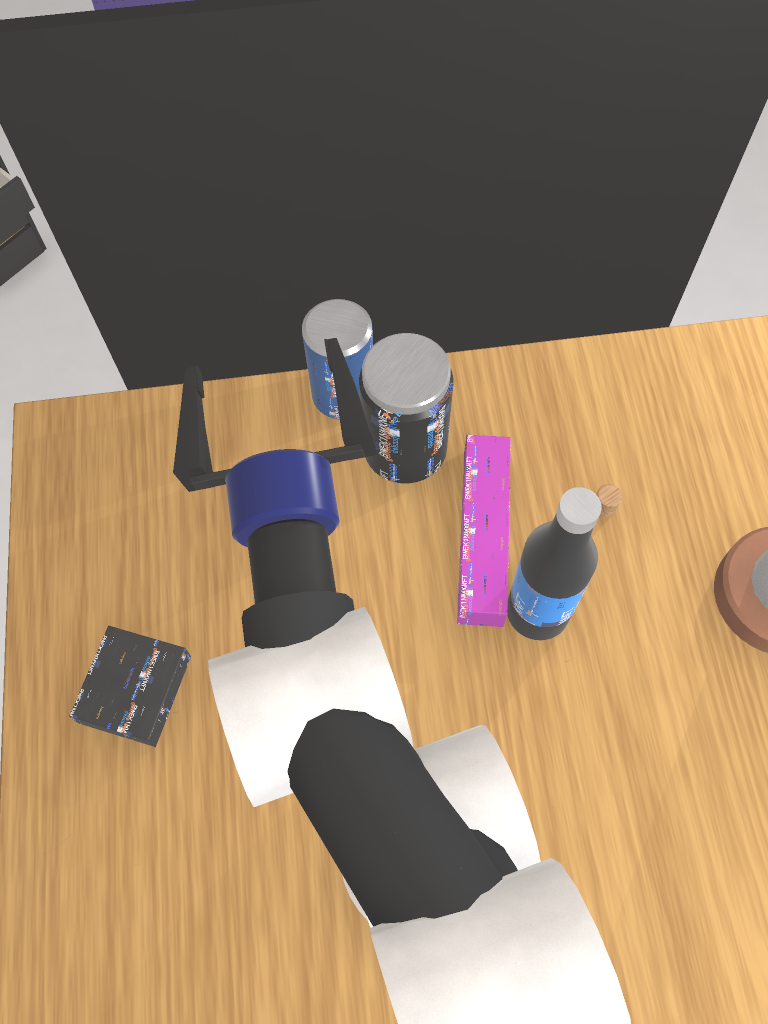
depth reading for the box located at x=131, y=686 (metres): 0.850
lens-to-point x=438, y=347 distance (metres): 0.854
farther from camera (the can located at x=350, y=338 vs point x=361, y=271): point x=361, y=271
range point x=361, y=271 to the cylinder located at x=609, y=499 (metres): 0.669
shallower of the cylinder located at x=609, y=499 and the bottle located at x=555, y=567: bottle
